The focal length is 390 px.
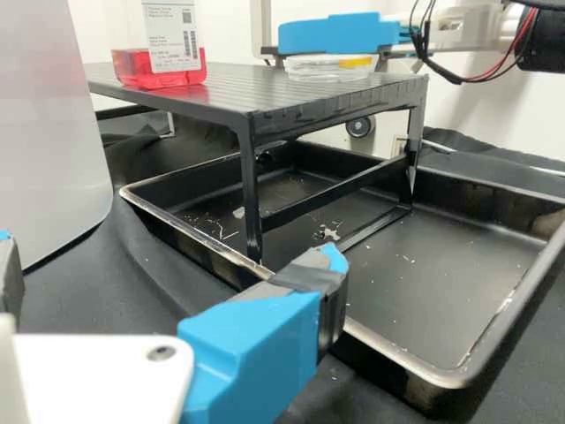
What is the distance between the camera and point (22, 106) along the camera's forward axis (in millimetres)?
340

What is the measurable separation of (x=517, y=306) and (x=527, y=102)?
523 millimetres

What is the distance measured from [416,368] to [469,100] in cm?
61.9

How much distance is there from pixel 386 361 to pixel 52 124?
1.142 ft

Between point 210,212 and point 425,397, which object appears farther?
point 210,212

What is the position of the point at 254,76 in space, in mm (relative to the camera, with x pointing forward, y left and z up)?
(441, 29, 152)

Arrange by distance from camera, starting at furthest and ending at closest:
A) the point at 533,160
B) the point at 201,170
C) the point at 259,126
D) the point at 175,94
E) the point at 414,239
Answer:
1. the point at 533,160
2. the point at 201,170
3. the point at 414,239
4. the point at 175,94
5. the point at 259,126

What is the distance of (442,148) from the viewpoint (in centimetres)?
66.7

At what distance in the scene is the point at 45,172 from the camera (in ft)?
1.212

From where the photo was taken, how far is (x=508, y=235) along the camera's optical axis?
1.351 feet

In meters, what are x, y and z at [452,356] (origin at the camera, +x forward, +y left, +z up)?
(0.270, -0.116, -0.097)

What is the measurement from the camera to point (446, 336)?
28.6 centimetres

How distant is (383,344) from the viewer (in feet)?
0.725

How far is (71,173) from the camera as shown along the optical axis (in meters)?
0.394

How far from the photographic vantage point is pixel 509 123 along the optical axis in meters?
0.665

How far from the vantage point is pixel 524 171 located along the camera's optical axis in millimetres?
541

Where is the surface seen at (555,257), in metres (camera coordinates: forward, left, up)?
(0.299, -0.206, -0.033)

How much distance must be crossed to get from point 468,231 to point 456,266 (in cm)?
7.5

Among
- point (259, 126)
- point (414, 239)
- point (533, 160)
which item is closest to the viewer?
point (259, 126)

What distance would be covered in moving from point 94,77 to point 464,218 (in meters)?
0.460

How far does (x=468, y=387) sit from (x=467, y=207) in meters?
0.285

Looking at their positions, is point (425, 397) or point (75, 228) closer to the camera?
point (425, 397)

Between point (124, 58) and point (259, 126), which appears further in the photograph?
point (124, 58)
